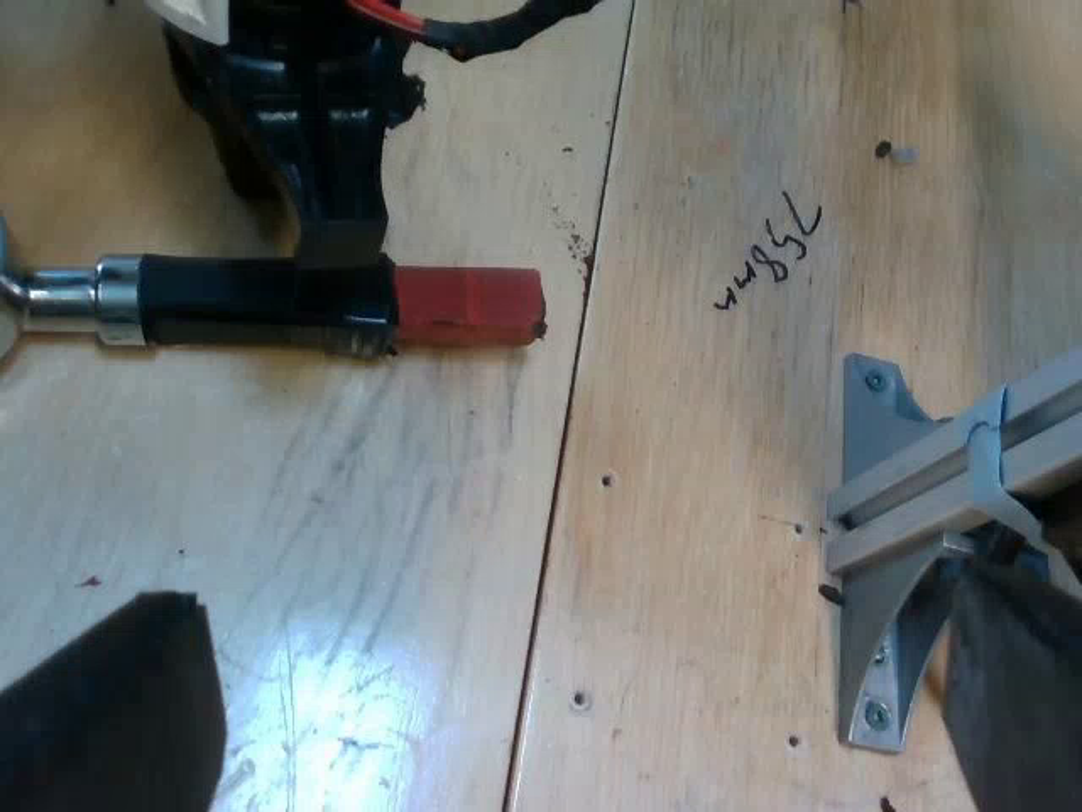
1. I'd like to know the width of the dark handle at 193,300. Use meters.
In reality, the dark handle at 193,300 is 0.025 m wide.
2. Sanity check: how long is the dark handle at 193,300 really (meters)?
The object referred to as the dark handle at 193,300 is roughly 0.071 m long.
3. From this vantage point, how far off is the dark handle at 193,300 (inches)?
From the viewpoint of this photo, the dark handle at 193,300 is 11.7 in away.
